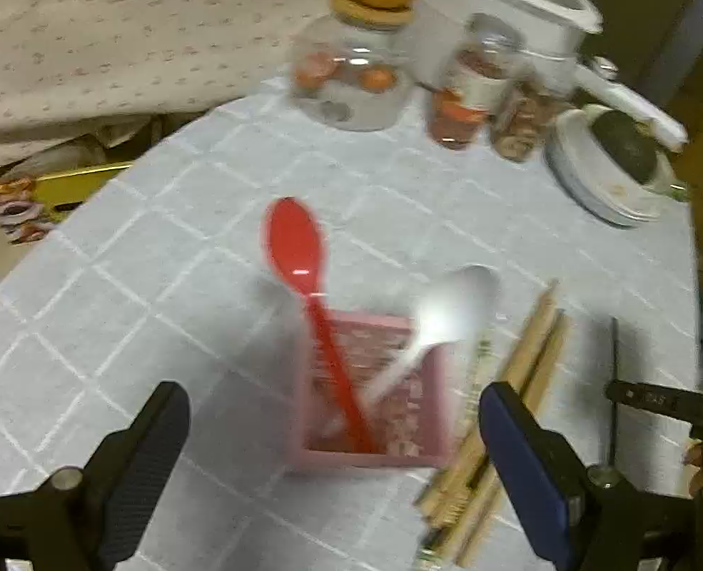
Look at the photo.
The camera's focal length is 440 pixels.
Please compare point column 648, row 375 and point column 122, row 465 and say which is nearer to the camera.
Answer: Point column 122, row 465, by the look of it.
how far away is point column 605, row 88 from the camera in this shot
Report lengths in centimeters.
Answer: About 46.3 cm from the camera.
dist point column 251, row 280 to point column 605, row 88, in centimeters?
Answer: ~50.1 cm
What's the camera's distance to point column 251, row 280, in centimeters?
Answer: The camera is 32.3 cm from point column 251, row 280.
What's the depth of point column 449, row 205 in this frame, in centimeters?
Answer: Approximately 41.2 cm.
